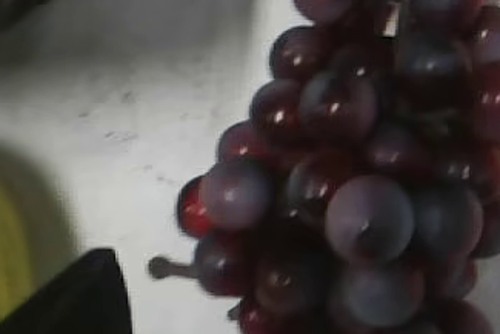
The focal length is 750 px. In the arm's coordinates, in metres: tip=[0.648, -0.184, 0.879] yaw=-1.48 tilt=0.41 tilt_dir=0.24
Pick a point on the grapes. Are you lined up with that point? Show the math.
Grapes: at (380, 162)
Where the gripper would land: (352, 271)
Error right in the image ≈ 0.005 m
Error up in the image ≈ 0.022 m
Image right, in the arm's axes = (cos(yaw), sin(yaw)) = (cos(-1.48), sin(-1.48)) = (0.091, -0.996)
Image up, in the arm's axes = (-sin(yaw), cos(yaw)) = (0.996, 0.091)
Move = error right × image right + error up × image up = 0.005 × (0.091, -0.996) + 0.022 × (0.996, 0.091) = (0.022, -0.003) m
New position = tip + move = (0.648, -0.184) + (0.022, -0.003) = (0.670, -0.187) m
Length of the move = √(0.022² + (-0.003)²) = 0.022 m
Lined up (within 0.02 m)? 0.022 ≥ 0.02, so no
